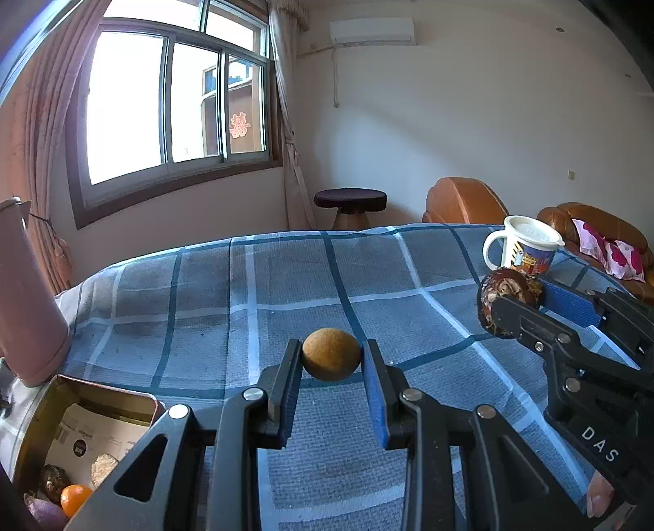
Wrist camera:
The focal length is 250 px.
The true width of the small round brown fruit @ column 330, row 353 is 2.6 centimeters.
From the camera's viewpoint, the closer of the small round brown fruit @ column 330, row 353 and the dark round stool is the small round brown fruit.
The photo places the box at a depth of 12.3 centimeters.
